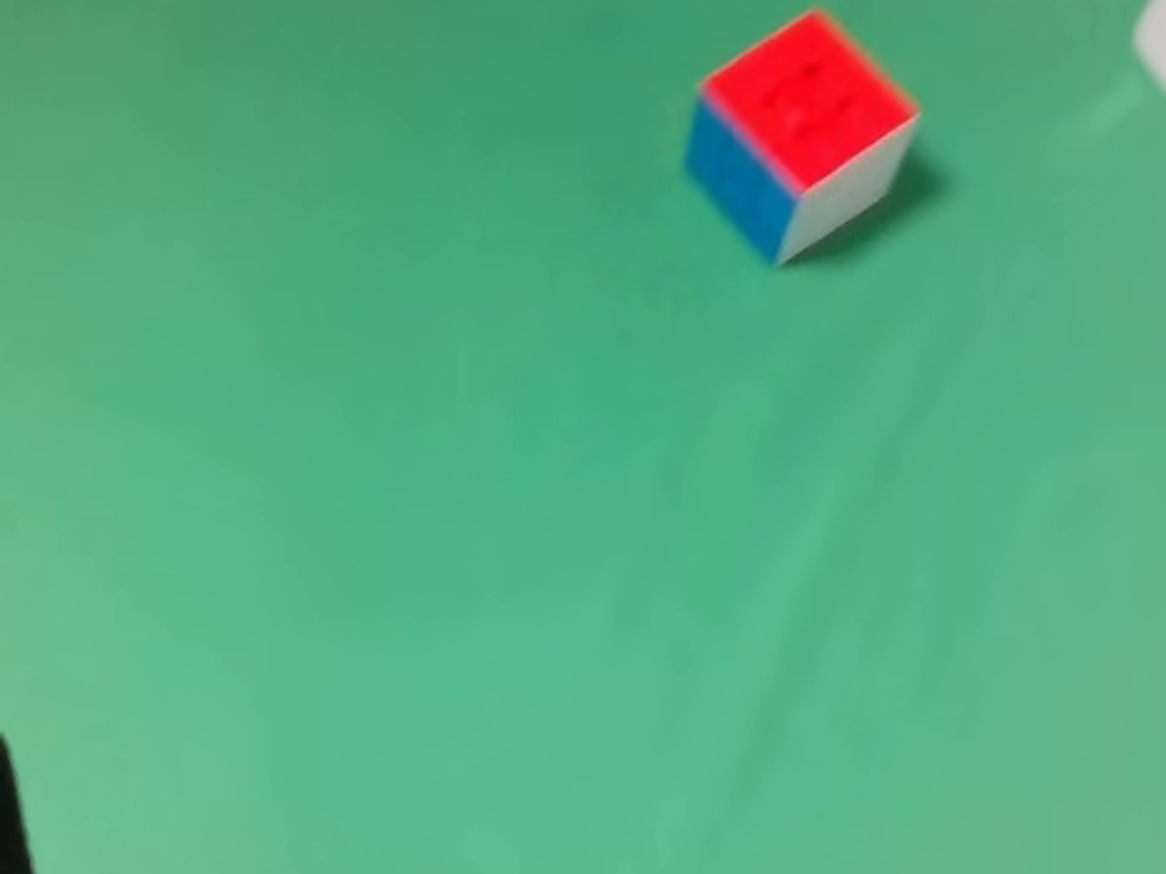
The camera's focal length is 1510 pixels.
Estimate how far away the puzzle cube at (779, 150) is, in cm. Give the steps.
True size ≈ 7.5 cm
Edges: (718, 206), (876, 64)
Size in pixels = √((876 − 718)² + (206 − 64)²) = 212 px
Depth = focal length × true size / size in pixels = 1510 × 7.5 / 212 = 53.4 cm
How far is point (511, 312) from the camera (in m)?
0.560
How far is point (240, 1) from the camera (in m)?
0.607
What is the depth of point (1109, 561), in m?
0.531
